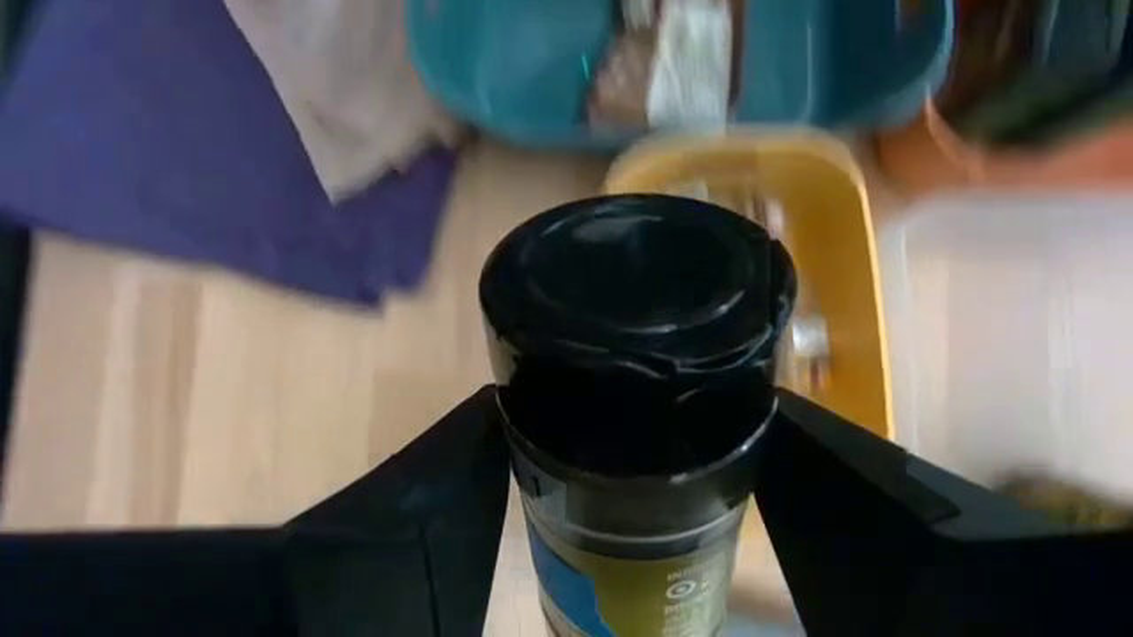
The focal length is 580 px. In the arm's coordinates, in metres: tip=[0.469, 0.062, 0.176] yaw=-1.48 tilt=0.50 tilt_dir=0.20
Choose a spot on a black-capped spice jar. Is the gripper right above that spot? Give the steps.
Black-capped spice jar: at (638, 337)
Where the gripper would land: (619, 417)
Offset right in the picture ≈ 0.001 m
Offset up in the picture ≈ 0.011 m
Picture right, in the arm's axes = (cos(yaw), sin(yaw)) = (cos(-1.48), sin(-1.48)) = (0.091, -0.996)
Picture up, in the arm's axes = (-sin(yaw), cos(yaw)) = (0.996, 0.091)
Move = offset right × picture right + offset up × picture up = 0.001 × (0.091, -0.996) + 0.011 × (0.996, 0.091) = (0.011, 0.000) m
Goal = tip + move = (0.469, 0.062) + (0.011, 0.000) = (0.480, 0.062) m
Length of the move = √(0.011² + 0.000²) = 0.011 m
Lined up (within 0.02 m)? 0.011 < 0.02, so yes
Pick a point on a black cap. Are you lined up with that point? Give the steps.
Black cap: at (634, 283)
Where the gripper would land: (619, 417)
Offset right in the picture ≈ 0.002 m
Offset up in the picture ≈ 0.020 m
Picture right, in the arm's axes = (cos(yaw), sin(yaw)) = (cos(-1.48), sin(-1.48)) = (0.091, -0.996)
Picture up, in the arm's axes = (-sin(yaw), cos(yaw)) = (0.996, 0.091)
Move = offset right × picture right + offset up × picture up = 0.002 × (0.091, -0.996) + 0.020 × (0.996, 0.091) = (0.020, 0.000) m
Goal = tip + move = (0.469, 0.062) + (0.020, 0.000) = (0.489, 0.062) m
Length of the move = √(0.020² + 0.000²) = 0.02000 m
Lined up (within 0.02 m)? 0.02000 ≥ 0.02, so no
